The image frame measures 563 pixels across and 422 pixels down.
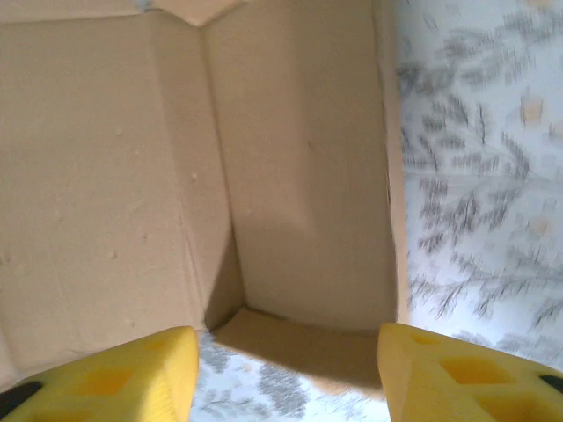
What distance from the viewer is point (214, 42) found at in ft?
0.925

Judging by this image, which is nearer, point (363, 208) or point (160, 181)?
point (363, 208)

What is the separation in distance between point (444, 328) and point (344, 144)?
0.488 ft

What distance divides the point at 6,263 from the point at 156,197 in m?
0.122

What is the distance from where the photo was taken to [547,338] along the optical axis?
0.681 ft

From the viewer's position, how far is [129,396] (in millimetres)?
61

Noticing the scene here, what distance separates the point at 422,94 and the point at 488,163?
0.061m

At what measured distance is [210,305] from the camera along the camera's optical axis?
1.037 feet

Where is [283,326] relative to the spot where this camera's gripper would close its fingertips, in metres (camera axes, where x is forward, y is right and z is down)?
(0.204, -0.002, 0.065)

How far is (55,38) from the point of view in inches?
9.65

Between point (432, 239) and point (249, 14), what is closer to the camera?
point (432, 239)

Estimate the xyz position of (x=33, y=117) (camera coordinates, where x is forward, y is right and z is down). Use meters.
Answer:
(0.250, -0.184, -0.069)

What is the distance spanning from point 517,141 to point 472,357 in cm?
17.9

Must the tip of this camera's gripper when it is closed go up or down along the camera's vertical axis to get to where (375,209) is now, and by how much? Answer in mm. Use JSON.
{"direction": "up", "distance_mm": 36}

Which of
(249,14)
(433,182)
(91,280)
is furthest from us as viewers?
(91,280)

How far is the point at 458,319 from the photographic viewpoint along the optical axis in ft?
0.770

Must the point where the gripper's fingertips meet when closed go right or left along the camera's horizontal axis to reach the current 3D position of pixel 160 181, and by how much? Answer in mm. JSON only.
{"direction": "left", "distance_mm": 104}

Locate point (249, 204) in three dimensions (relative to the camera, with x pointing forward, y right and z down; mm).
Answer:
(304, -31, -6)

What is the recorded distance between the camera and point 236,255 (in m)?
0.327

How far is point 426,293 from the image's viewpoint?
0.802ft

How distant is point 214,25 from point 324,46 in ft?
0.323

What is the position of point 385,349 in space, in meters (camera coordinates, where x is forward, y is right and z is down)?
(0.088, 0.026, 0.036)

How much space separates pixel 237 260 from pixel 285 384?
0.429 ft

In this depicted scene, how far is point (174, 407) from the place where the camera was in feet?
0.240

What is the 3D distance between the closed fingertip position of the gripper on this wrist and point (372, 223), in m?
0.169

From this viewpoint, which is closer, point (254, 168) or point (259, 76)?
point (259, 76)

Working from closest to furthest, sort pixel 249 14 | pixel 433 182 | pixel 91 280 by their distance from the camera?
pixel 433 182 → pixel 249 14 → pixel 91 280
